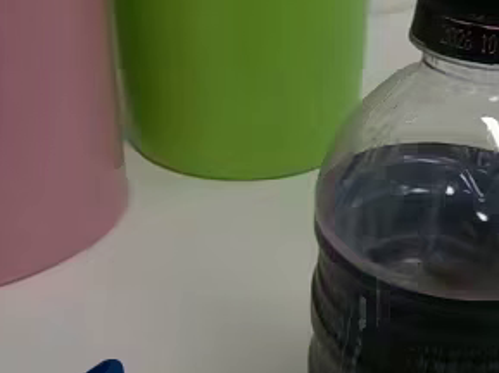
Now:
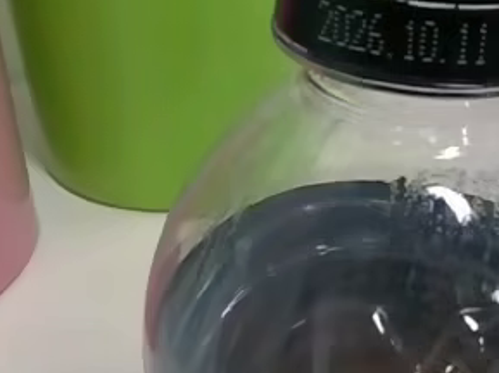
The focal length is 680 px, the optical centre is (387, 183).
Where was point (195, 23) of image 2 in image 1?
[264, 27]
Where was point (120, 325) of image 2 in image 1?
[196, 265]
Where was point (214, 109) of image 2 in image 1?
[275, 98]
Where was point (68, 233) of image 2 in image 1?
[152, 196]
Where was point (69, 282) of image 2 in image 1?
[155, 232]
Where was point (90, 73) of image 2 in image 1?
[178, 65]
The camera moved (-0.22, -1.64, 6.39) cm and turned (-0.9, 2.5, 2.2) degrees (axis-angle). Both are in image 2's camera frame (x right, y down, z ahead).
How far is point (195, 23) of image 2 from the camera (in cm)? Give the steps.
Match in image 1: (264, 27)
Lens distortion: small
Corrected for the turn = (264, 27) rotated by (0.9, -2.5, -2.2) degrees = (226, 20)
Shift in x = 226 − 195 = 31 px
Pixels from centre = 226 − 387 = -161 px
Depth = (focal length × move right − pixels from centre × move ahead) / shift = (680 × (-0.22) − (-161) × 6.39) / 31 = (-149.6 − (-1028.79)) / 31 = 879.19 / 31 = 28.4 cm
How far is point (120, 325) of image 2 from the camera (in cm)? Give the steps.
Match in image 1: (196, 265)
Lens distortion: small
Corrected for the turn = (196, 265) rotated by (0.9, -2.5, -2.2) degrees = (167, 263)
Shift in y = 263 − 325 = -62 px
Pixels from centre = 263 − 183 = 80 px
Depth = (focal length × move down − pixels from centre × move ahead) / shift = (680 × (-1.64) − 80 × 6.39) / (-62) = (-1115.2 − 511.2) / (-62) = -1626.4 / (-62) = 26.2 cm
